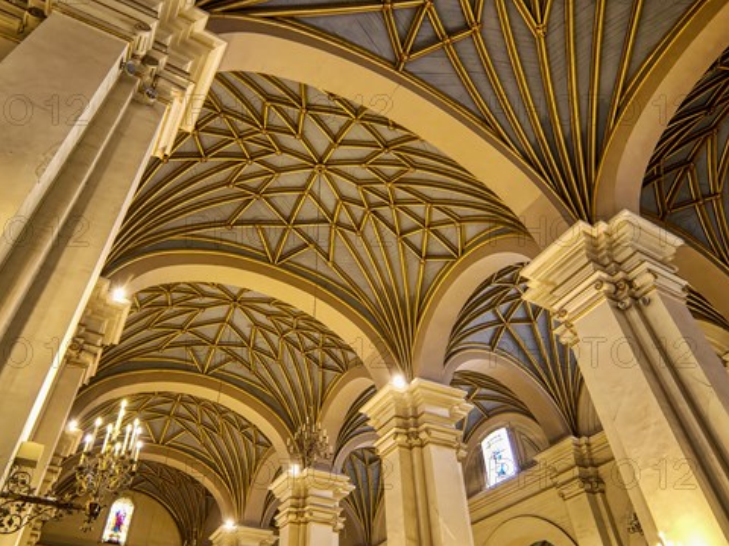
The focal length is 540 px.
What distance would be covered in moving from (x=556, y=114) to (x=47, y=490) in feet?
33.1

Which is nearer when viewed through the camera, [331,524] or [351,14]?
[351,14]

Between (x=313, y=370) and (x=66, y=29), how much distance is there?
1079 centimetres

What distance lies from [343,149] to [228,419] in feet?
34.4

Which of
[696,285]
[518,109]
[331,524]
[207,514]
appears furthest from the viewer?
[207,514]

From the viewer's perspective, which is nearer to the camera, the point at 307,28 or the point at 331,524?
the point at 307,28

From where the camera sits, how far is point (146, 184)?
9328mm

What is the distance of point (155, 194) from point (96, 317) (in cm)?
242

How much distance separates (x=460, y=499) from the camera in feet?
29.5

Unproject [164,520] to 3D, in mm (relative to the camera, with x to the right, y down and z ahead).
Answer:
(-8200, 10185, 21820)

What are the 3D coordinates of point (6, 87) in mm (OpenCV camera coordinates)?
(-2240, -1166, 3276)

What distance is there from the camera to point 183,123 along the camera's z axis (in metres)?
5.72

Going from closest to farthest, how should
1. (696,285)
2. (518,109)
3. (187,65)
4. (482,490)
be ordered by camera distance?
(187,65) < (518,109) < (696,285) < (482,490)

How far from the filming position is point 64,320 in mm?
2986

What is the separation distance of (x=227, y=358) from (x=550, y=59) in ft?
34.0

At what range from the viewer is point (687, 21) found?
7.00m

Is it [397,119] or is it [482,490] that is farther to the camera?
[482,490]

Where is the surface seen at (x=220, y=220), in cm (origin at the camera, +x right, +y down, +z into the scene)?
(-290, -106, 1077)

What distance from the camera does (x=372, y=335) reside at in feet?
36.6

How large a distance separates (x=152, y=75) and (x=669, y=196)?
30.3 feet

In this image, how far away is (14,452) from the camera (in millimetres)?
2467

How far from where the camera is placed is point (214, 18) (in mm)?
6235

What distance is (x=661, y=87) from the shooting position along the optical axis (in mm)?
7200
